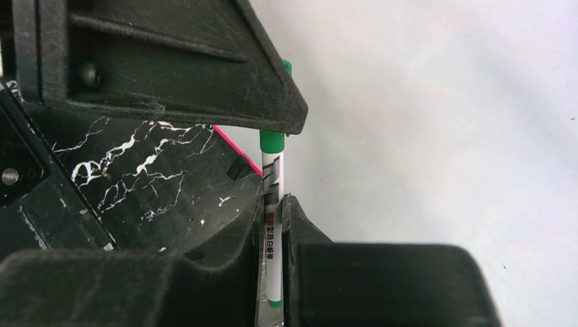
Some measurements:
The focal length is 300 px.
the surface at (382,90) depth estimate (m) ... 0.20
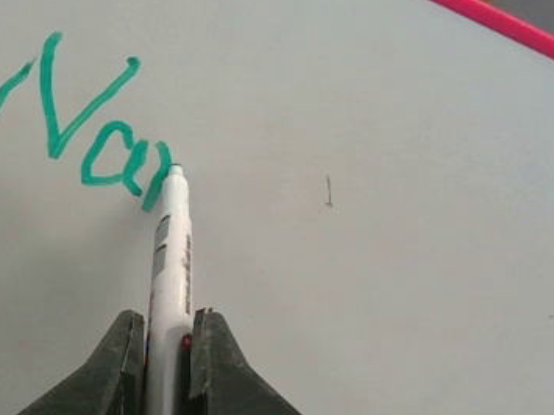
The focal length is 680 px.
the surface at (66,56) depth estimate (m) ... 0.19
